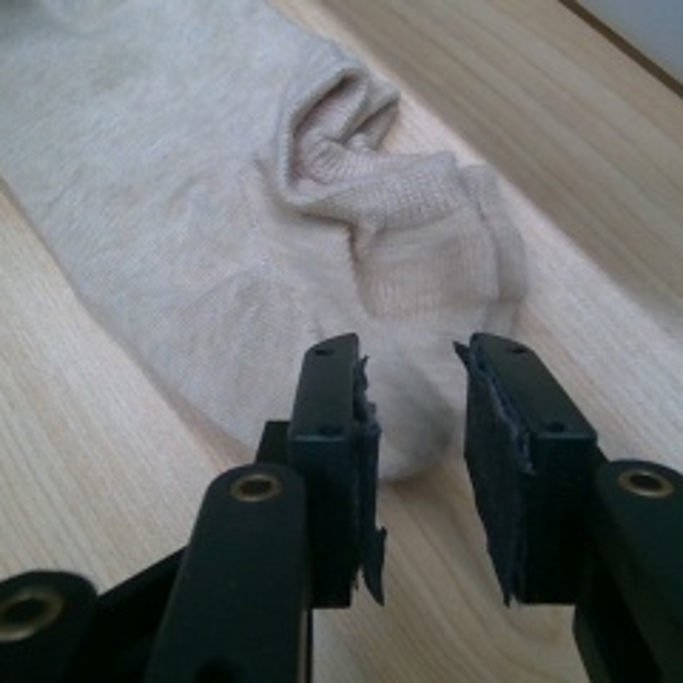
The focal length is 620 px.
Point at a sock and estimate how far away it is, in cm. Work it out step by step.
Location: (177, 120)
Endpoints: (122, 341), (323, 40)
Size in the image = sqrt((323 - 122)^2 + (341 - 40)^2) = 362 px
True size ≈ 9.3 cm
Distance = focal length * true size / size in the image = 620 * 9.3 / 362 = 15.9 cm
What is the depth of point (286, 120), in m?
0.144
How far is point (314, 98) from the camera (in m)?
0.146
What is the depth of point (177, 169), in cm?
15.8
